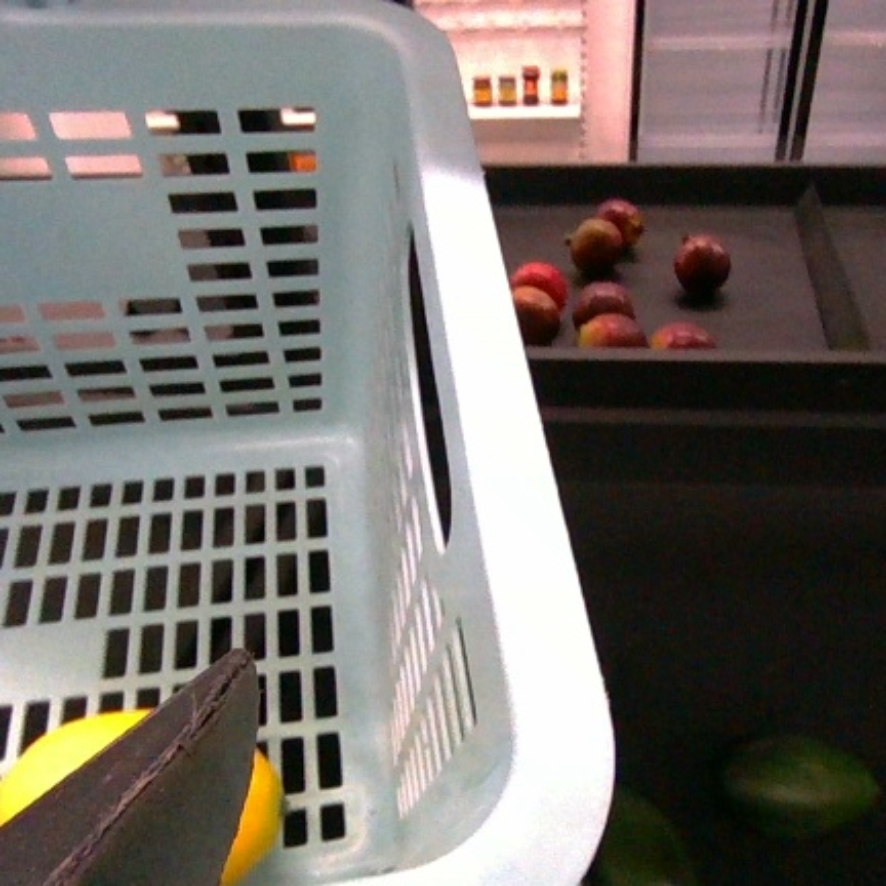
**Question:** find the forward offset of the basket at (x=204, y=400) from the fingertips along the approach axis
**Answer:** About 10.4 in along the axis.

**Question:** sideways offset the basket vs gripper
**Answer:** Close to 6.0 in to the left.

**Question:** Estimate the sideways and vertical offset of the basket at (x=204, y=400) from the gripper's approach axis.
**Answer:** It's 6.0 in to the left and 2.9 in down in the gripper's frame.

